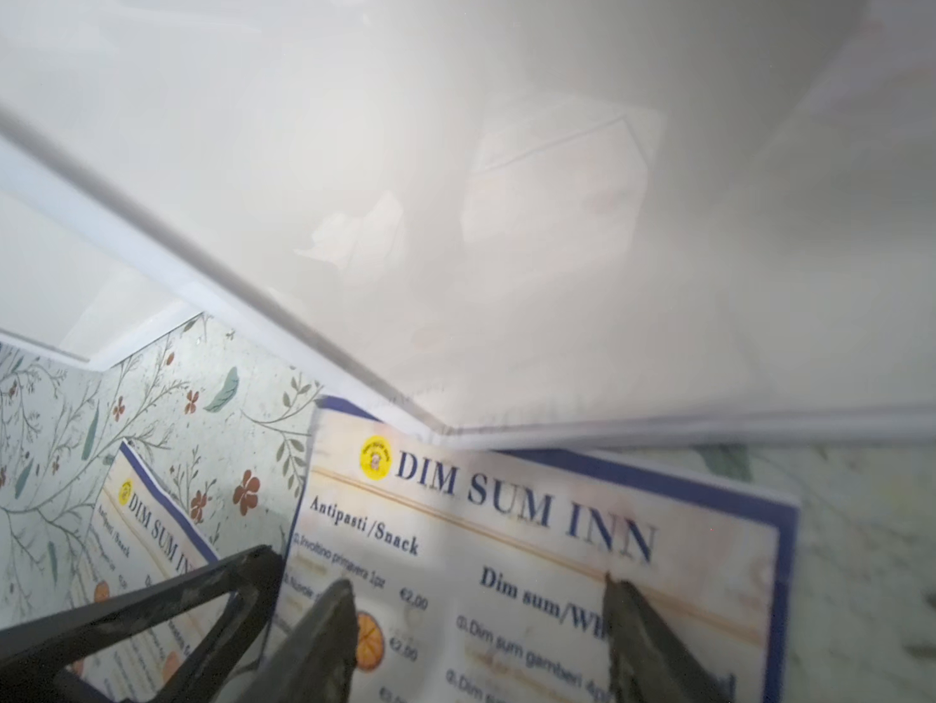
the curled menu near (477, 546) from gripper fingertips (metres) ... 0.022
